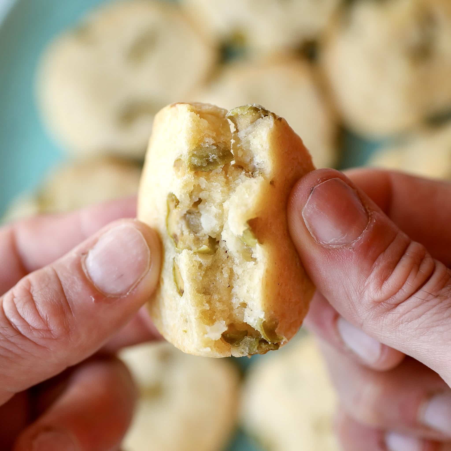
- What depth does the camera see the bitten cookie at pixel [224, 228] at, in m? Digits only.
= 0.139
